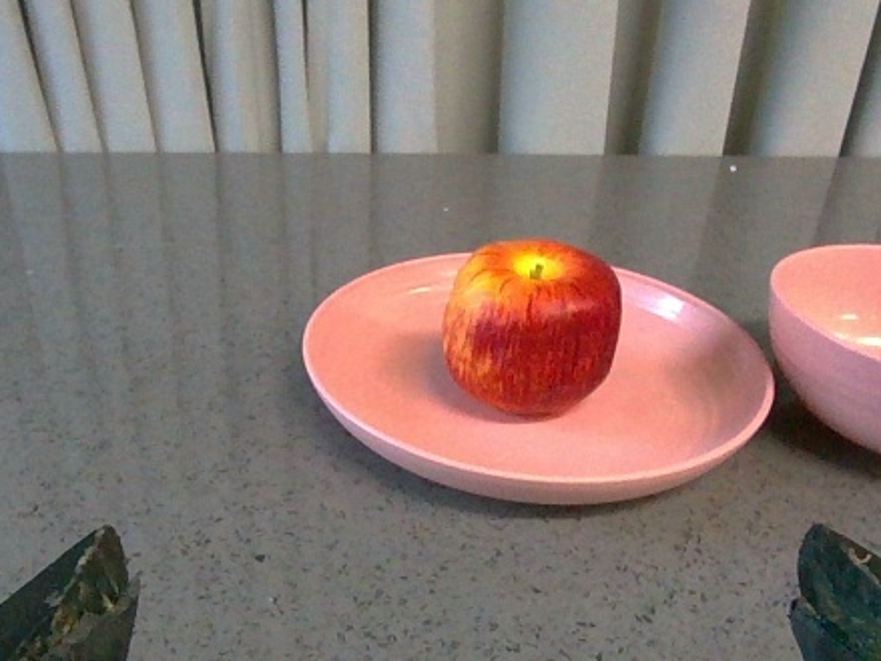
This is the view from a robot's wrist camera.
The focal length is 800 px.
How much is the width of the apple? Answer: Roughly 6.7 cm.
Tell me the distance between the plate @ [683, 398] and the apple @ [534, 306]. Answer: Estimated: 9.5 cm.
